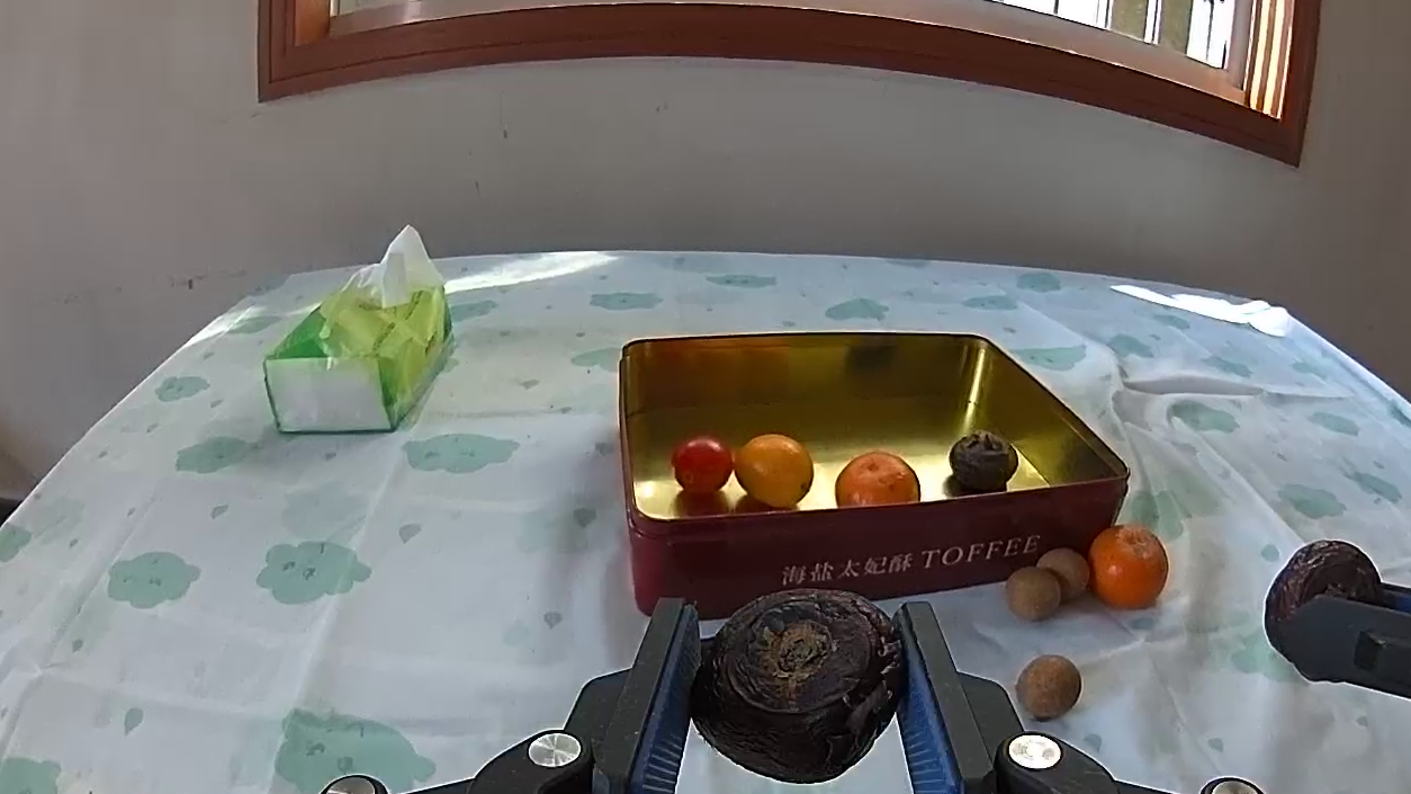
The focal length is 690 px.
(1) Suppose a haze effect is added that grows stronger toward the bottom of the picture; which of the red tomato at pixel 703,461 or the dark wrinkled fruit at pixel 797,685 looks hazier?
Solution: the dark wrinkled fruit
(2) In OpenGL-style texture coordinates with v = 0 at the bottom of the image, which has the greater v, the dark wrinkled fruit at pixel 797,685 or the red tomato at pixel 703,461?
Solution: the red tomato
